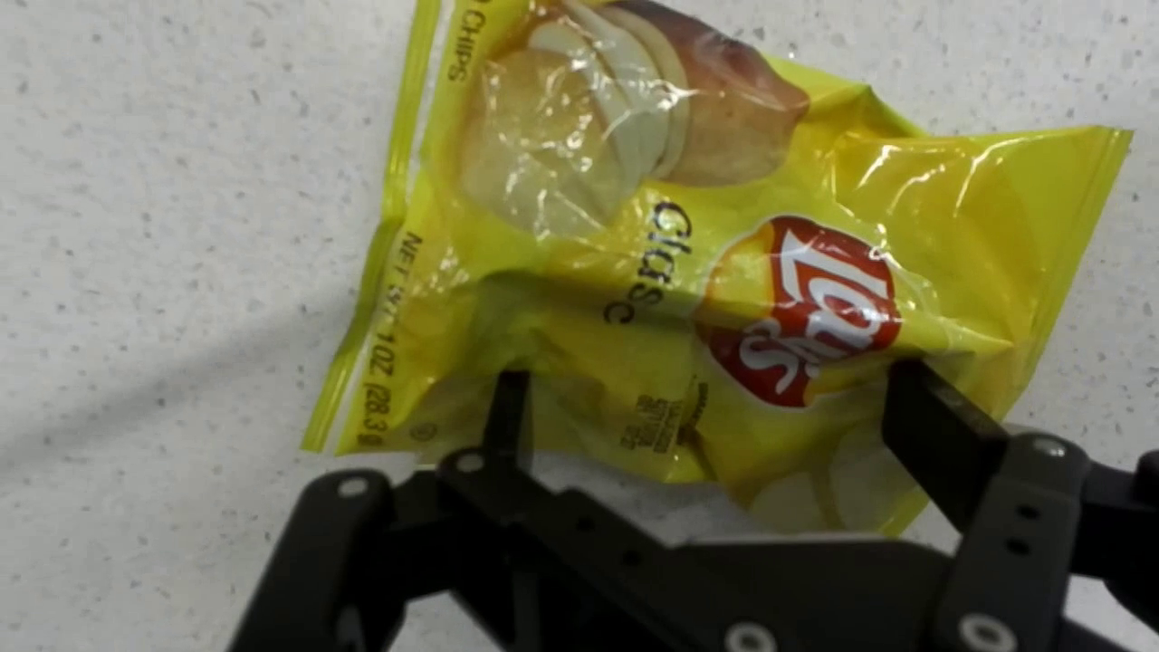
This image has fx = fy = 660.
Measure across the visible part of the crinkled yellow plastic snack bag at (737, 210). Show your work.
Real span ≈ 10.0 cm
Edges: (668, 481), (776, 61)
Span in the image = √((776 − 668)² + (481 − 61)²) = 434 px
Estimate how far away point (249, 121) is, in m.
0.156
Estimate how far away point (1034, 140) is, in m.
0.141
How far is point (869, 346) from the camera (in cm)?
13.7
